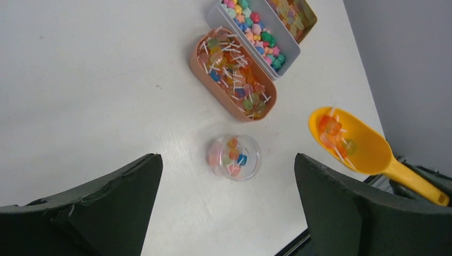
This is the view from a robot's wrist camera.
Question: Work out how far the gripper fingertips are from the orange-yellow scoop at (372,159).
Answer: 243 millimeters

